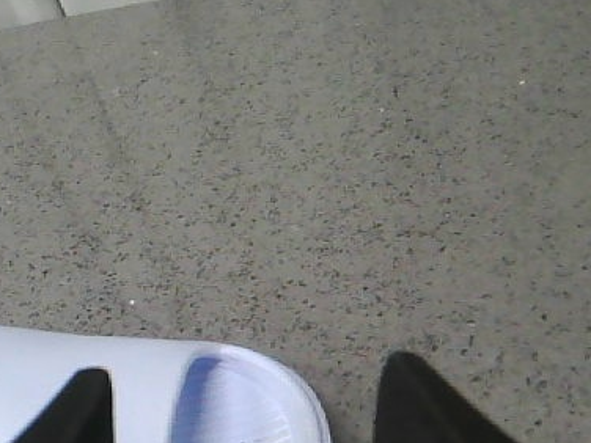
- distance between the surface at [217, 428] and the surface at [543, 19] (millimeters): 310
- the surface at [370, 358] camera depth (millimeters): 299
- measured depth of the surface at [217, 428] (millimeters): 277
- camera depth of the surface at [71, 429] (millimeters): 91
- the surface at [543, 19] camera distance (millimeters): 453
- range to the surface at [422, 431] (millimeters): 92
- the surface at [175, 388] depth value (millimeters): 259
